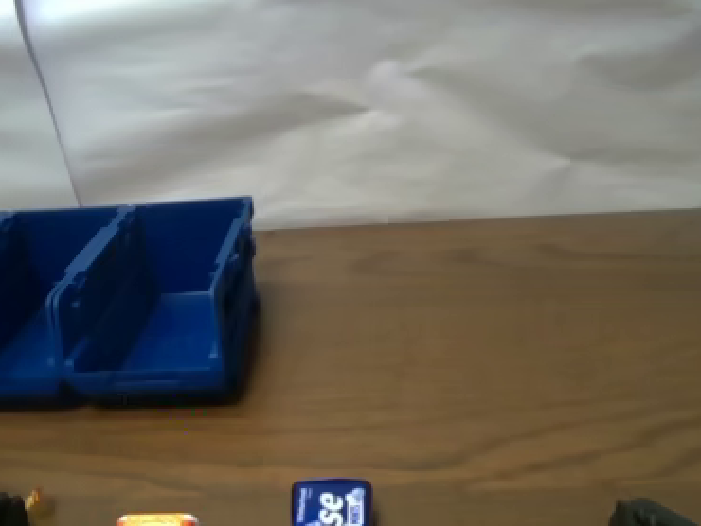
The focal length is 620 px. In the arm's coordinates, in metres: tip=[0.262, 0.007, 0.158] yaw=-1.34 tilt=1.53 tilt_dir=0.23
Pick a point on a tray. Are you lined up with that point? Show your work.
Tray: pixel (158, 322)
Spot straight below the gripper: below the picture
Gap right in the picture ≈ -0.148 m
Gap up in the picture ≈ 0.333 m
Picture right, in the arm's axes = (cos(yaw), sin(yaw)) = (cos(-1.34), sin(-1.34)) = (0.229, -0.973)
Picture up, in the arm's axes = (-sin(yaw), cos(yaw)) = (0.973, 0.229)
Move = gap right * picture right + gap up * picture up = -0.148 * (0.229, -0.973) + 0.333 * (0.973, 0.229) = (0.290, 0.220) m
Target = tip + move = (0.262, 0.007) + (0.290, 0.220) = (0.552, 0.227) m
Length of the move = sqrt(0.290^2 + 0.220^2) = 0.364 m
Lined up (within 0.02 m)? 0.364 >= 0.02, so no
